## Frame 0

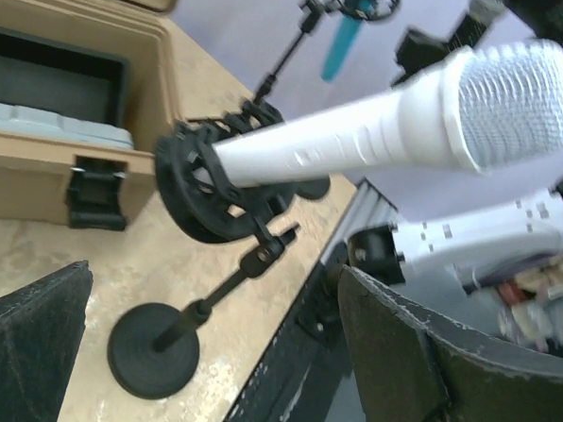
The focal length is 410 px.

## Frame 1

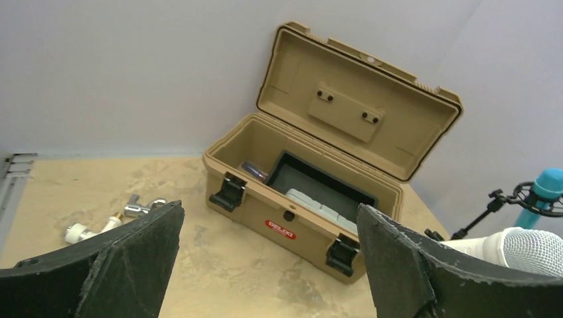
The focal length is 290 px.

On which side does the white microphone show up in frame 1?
Right.

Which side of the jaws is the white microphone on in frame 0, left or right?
Right.

